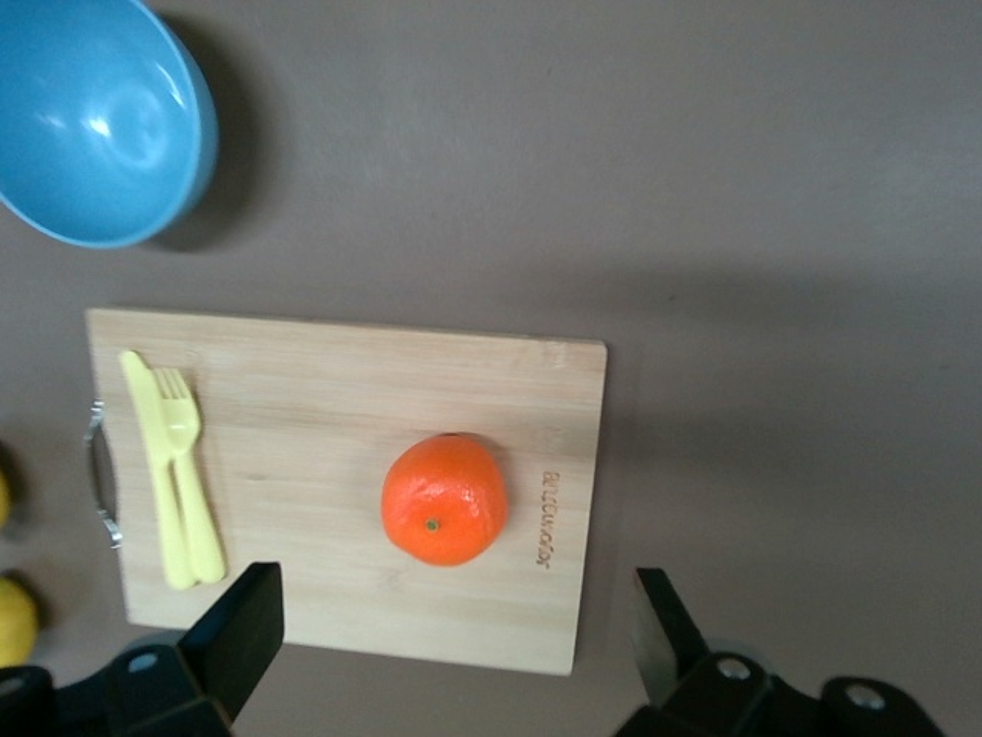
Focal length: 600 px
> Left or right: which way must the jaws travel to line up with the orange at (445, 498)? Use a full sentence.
The orange at (445, 498) lies to the gripper's left.
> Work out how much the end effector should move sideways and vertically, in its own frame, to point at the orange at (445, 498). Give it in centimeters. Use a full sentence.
In the tool frame, pointing the fingers straight at the orange at (445, 498) calls for a shift of 1.8 cm left and 2.1 cm down.
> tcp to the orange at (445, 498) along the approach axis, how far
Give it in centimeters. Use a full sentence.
The axial distance from the jaws to the orange at (445, 498) is 16.6 cm.
